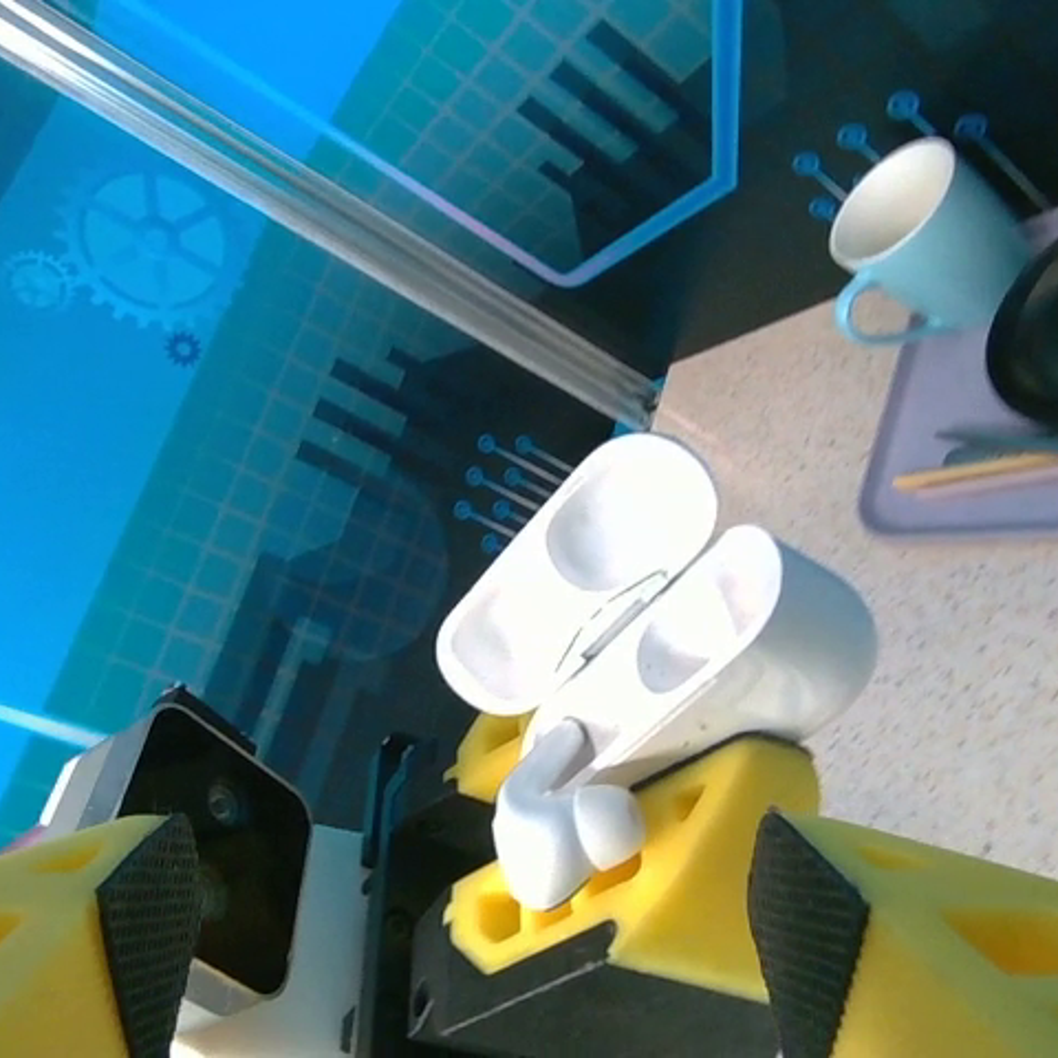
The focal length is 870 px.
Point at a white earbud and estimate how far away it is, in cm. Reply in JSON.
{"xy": [556, 832], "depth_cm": 12.5}
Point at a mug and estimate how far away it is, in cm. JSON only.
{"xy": [924, 232], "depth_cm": 49.3}
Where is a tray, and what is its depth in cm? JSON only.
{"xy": [937, 391], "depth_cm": 56.0}
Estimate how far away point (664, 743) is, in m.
0.128
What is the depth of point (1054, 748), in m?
0.415
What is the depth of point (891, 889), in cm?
7.0
